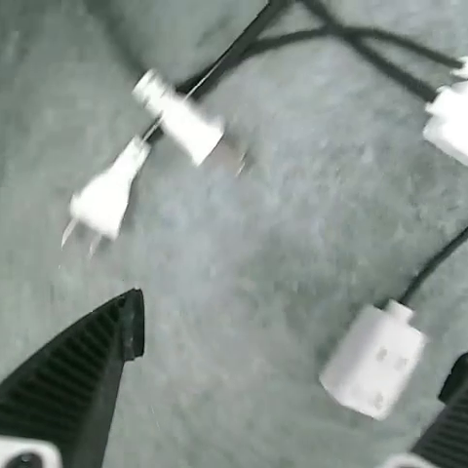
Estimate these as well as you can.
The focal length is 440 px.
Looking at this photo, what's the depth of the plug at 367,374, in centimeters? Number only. 21.7
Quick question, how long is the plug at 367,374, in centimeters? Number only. 5.8
